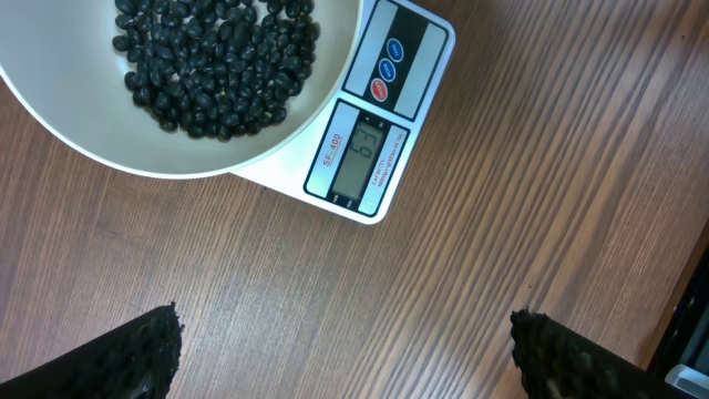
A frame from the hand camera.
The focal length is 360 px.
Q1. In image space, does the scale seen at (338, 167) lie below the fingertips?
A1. No

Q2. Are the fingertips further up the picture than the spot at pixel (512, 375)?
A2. Yes

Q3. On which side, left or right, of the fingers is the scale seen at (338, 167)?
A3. Left

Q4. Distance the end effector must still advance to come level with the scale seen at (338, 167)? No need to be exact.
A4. 16 cm

